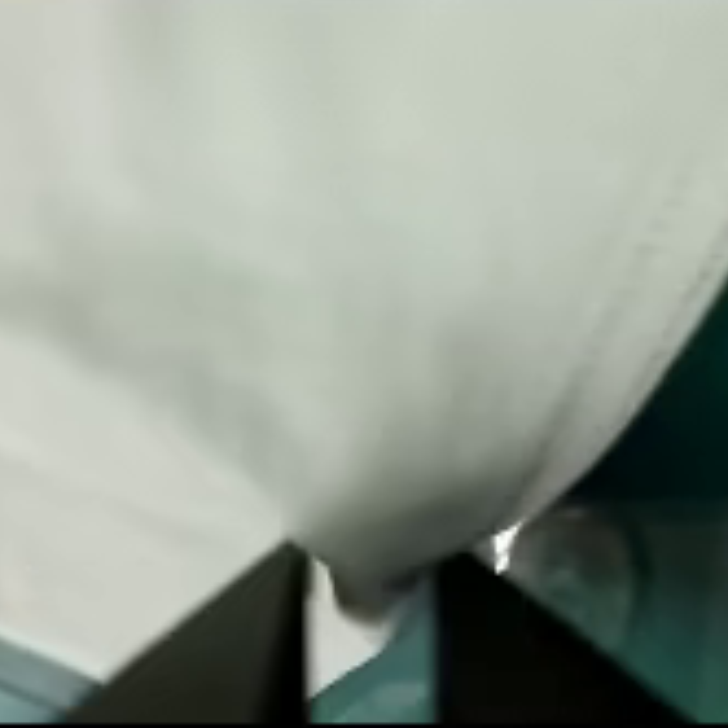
The surface at <690, 388> lies at roughly 0.127 meters from the camera.
The surface at <695, 475> lies at roughly 0.134 meters from the camera.
The surface at <717, 497> lies at roughly 0.134 meters from the camera.
The surface at <515, 642> lies at roughly 0.125 meters from the camera.
